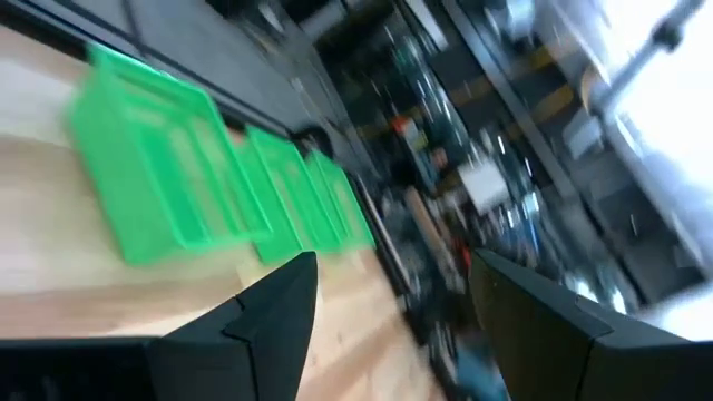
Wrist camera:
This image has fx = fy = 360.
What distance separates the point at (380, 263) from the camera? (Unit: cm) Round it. I'd say 80 centimeters.
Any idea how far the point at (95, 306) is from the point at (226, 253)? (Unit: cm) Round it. It's about 14 centimeters.
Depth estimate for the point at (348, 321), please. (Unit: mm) Its depth is about 511 millimeters.
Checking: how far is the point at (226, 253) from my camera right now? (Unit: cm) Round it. Approximately 35 centimeters.
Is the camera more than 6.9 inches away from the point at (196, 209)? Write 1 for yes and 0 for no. 1
